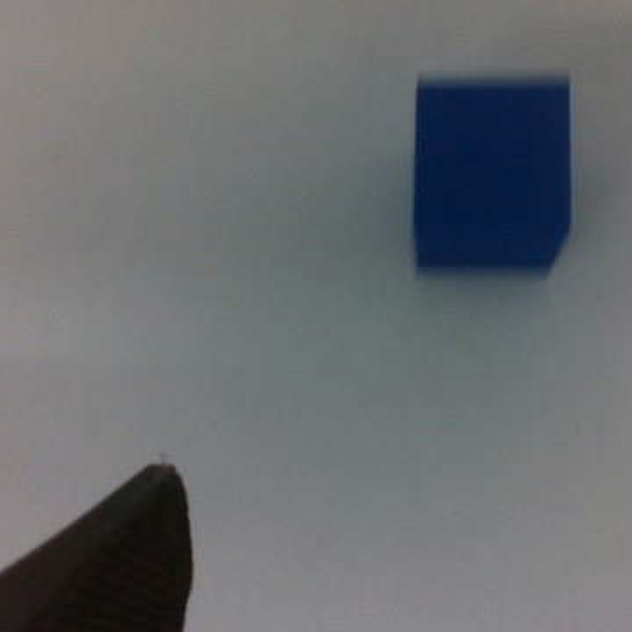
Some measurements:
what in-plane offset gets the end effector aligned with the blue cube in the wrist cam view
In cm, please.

Right 2.8 cm; up 2.9 cm

